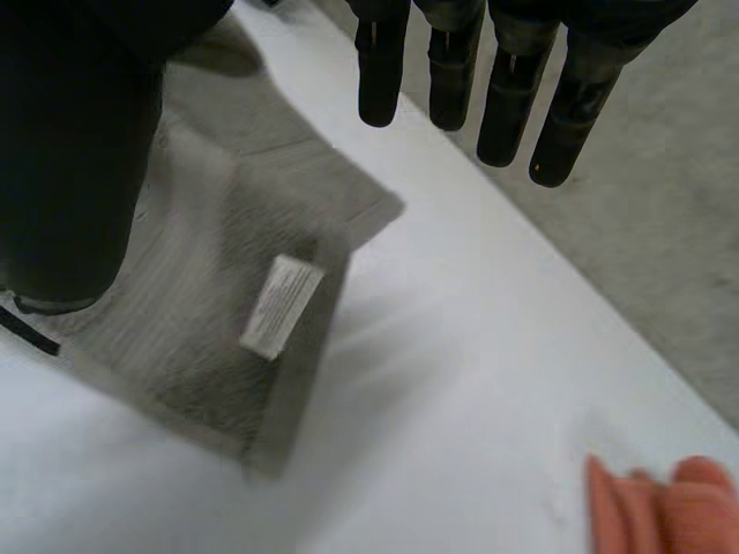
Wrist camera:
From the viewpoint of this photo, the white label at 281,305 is 26.0 centimeters away.
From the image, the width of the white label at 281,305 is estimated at 2.6 centimeters.
